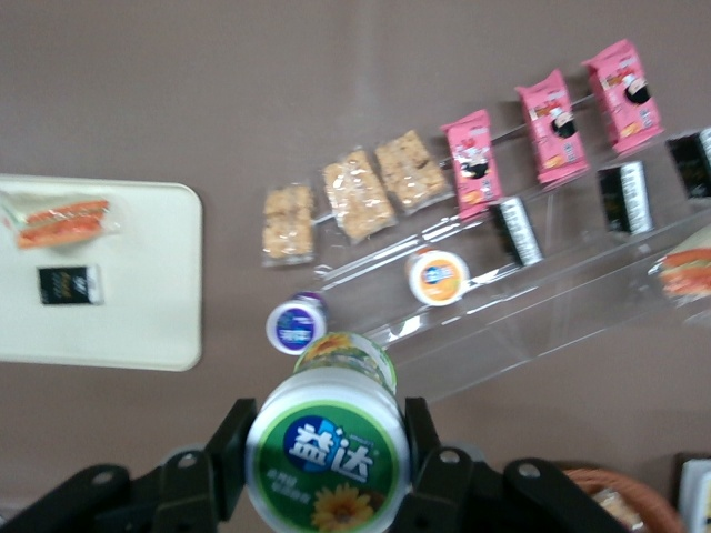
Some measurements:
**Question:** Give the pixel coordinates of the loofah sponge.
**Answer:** I'd need a view that shows the loofah sponge, and this one doesn't.

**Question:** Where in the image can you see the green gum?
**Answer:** x=326, y=458

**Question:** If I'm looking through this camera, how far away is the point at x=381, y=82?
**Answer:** Approx. 22.6 in.

